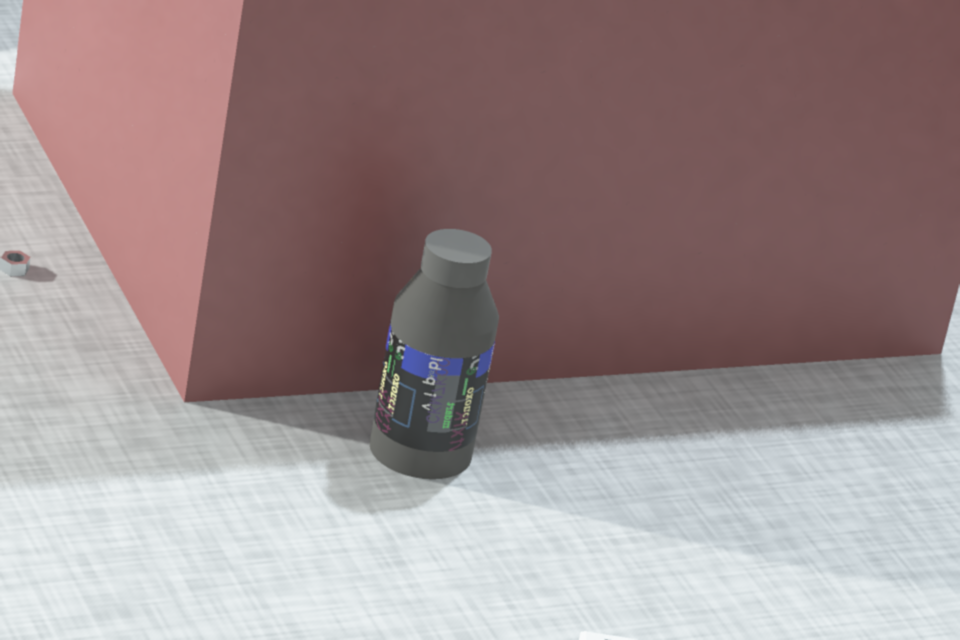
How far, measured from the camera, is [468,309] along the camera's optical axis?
5.590ft

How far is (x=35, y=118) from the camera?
6.425 ft

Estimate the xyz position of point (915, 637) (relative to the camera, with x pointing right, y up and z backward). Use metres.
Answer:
(0.193, -0.141, -1.694)

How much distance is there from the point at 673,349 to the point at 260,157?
25.7cm

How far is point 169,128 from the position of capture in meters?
1.761

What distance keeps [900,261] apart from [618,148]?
181 millimetres

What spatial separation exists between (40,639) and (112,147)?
33.5 centimetres

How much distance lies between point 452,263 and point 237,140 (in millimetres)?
110

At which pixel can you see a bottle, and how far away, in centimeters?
(437, 360), 170.8 centimeters

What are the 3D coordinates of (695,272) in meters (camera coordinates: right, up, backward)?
(0.103, 0.023, -1.832)

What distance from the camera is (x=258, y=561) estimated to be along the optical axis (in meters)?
1.661

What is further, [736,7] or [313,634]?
[736,7]

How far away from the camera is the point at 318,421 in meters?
1.767

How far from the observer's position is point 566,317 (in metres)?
1.818

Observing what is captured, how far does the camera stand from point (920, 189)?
1.856m

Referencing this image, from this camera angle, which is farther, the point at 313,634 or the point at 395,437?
the point at 395,437

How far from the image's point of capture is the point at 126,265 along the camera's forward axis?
1831 millimetres
